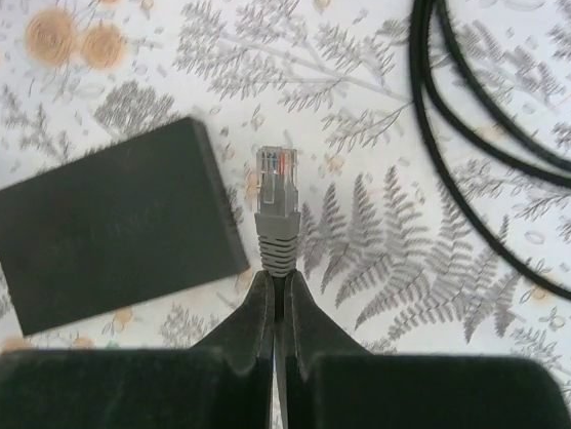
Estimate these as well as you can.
Question: Quick check: how far is the surface at (478,314) from the surface at (110,222) (centimeters)?
Answer: around 23.2 cm

Question: Distance of the surface at (416,262) from the lens (centimeters)?
Answer: around 24.4 cm

Question: For this image, determine the depth of the surface at (132,138). (in centimeters)
Answer: around 24.8 cm

Question: Compare the depth of the surface at (123,321) and the surface at (460,132). Which is farther?
Answer: the surface at (123,321)

Question: Tell me if the surface at (478,314) is nearer to the camera than 43 cm. Reply YES or NO.
Answer: YES

Question: I'd like the distance from the camera to the surface at (110,222). (in centimeters)
Answer: around 25.1 cm

Question: What's the length of the vector from the surface at (416,262) to the surface at (460,132) (centimeters)?
Answer: around 8.0 cm

